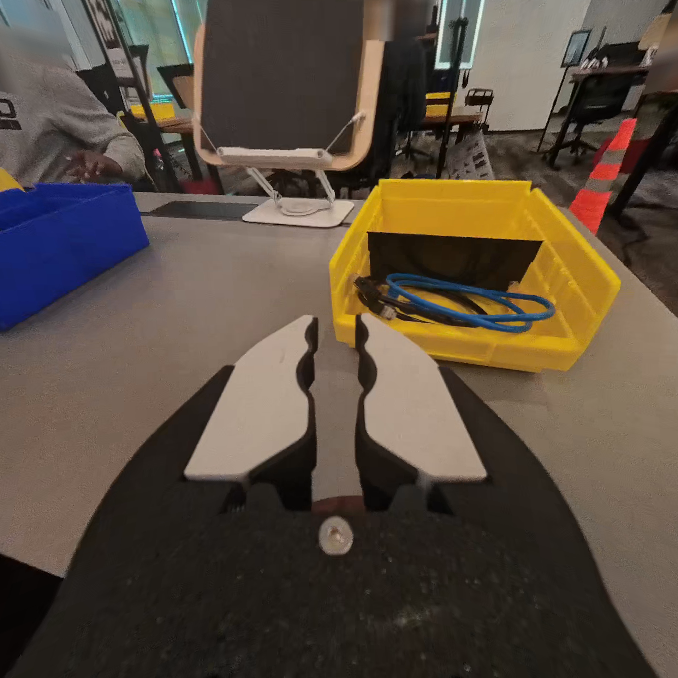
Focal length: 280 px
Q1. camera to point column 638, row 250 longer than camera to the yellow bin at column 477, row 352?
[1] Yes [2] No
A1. [1]

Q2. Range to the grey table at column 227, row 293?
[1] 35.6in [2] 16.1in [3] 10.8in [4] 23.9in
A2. [2]

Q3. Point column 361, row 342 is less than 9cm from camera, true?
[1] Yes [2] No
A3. [2]

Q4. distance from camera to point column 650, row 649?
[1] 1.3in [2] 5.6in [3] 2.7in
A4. [2]

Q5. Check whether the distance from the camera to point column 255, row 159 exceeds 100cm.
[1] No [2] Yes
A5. [1]

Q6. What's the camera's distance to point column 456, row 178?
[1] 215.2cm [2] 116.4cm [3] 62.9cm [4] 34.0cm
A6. [1]

